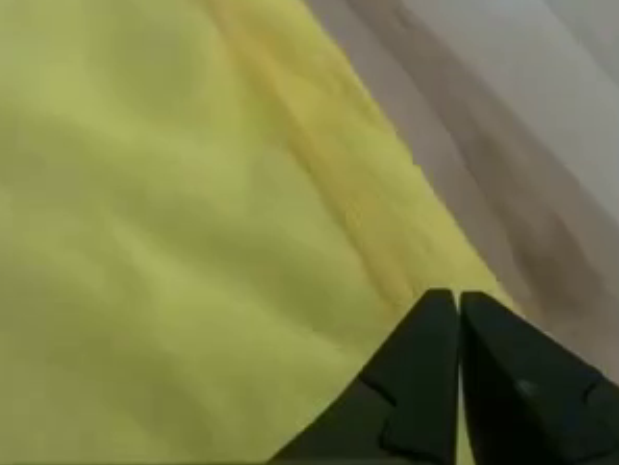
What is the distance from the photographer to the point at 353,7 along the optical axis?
7.48 inches

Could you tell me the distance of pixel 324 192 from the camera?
0.168 m

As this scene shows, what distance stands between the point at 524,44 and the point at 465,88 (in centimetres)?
2.5

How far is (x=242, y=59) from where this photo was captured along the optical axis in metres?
0.181

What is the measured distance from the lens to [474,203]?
0.559 feet

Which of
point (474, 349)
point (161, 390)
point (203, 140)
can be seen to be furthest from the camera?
point (203, 140)

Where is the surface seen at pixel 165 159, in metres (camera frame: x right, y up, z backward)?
(-0.034, 0.018, -0.170)

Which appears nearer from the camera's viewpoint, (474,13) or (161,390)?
(161,390)

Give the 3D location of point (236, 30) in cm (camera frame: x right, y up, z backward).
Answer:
(-1.9, 5.4, -18.4)

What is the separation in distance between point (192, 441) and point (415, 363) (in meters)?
0.083

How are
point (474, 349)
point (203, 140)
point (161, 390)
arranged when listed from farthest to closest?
point (203, 140), point (161, 390), point (474, 349)

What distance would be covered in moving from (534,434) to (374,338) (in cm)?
8.8

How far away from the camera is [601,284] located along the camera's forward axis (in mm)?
164

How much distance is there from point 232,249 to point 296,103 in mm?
42

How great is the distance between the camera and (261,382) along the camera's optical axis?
151 millimetres

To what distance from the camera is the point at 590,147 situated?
17.8 centimetres

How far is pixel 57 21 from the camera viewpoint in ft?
0.597

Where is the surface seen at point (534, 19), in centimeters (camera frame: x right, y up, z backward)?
(6.7, 6.3, -19.3)

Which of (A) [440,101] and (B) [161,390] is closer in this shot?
(B) [161,390]

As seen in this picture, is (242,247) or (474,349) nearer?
(474,349)

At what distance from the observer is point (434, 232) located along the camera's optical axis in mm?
166

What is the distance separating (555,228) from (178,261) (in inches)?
3.67

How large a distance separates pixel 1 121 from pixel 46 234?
3.2 centimetres
